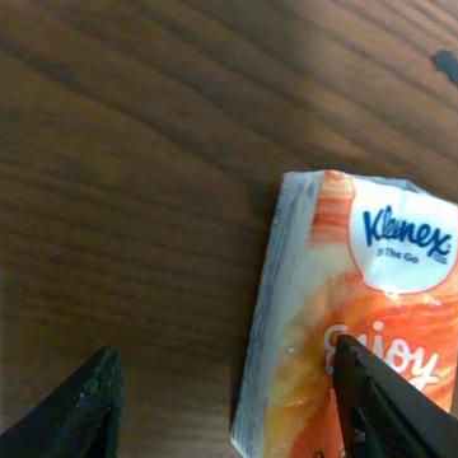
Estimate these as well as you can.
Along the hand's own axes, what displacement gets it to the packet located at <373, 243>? 1.4 in to the right, 1.1 in up, 0.6 in forward.
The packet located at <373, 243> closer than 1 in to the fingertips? Nope.
